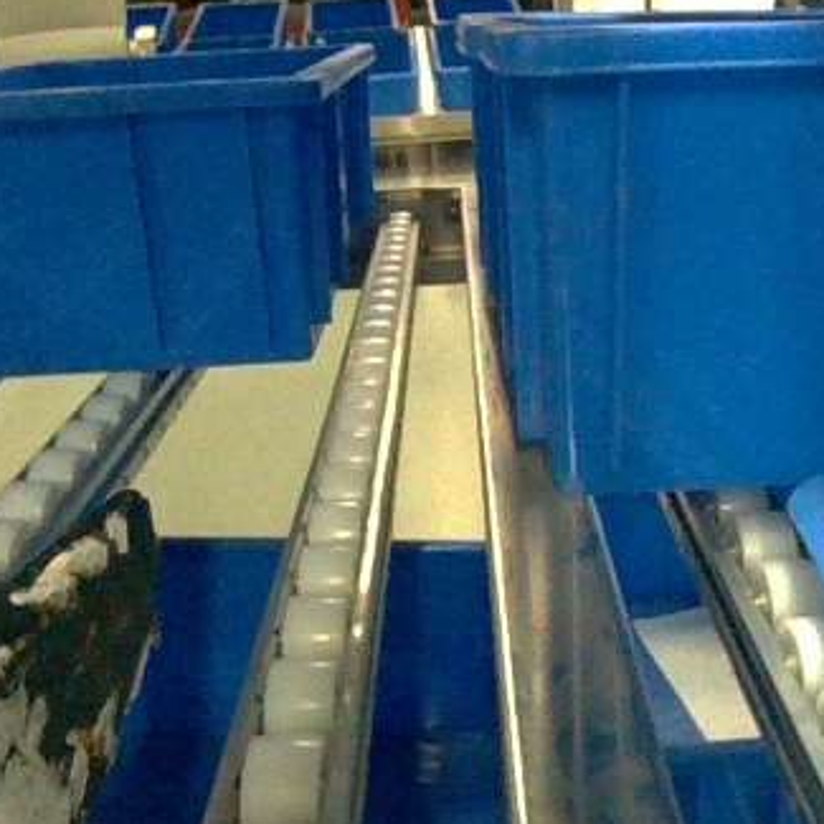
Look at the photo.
From the gripper's perspective, how far above or below its aim is the roller rows located at (333, 523)? Use a full sentence.
According to the wrist camera, the roller rows located at (333, 523) sit relative to the claw's center line at 240 mm down.
To center the gripper on the roller rows located at (333, 523), go left or right? Use a full sentence.
With the gripper as reference, the roller rows located at (333, 523) sit to the left.
In gripper-forward terms, how far away is the roller rows located at (333, 523) from the tips? Use a full sentence.
Only counting the approach direction, the roller rows located at (333, 523) are forward of the fingertip plane by 251 mm.
